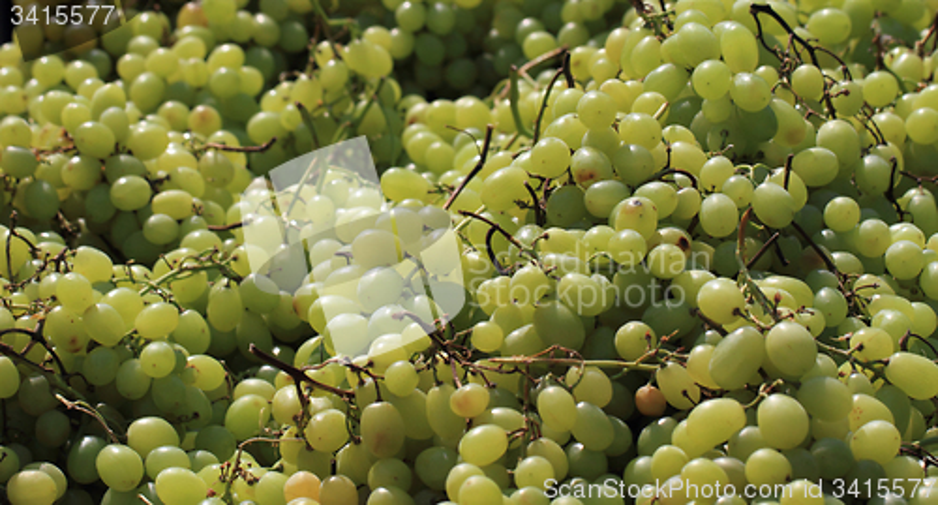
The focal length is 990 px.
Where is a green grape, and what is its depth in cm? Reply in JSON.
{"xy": [826, 398], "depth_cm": 32.4}
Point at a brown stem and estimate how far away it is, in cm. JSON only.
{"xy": [299, 374], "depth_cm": 35.2}
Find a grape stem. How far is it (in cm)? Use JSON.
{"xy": [576, 363], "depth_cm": 35.6}
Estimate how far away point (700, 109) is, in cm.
43.3
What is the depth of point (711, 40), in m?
0.422
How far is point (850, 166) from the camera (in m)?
0.427
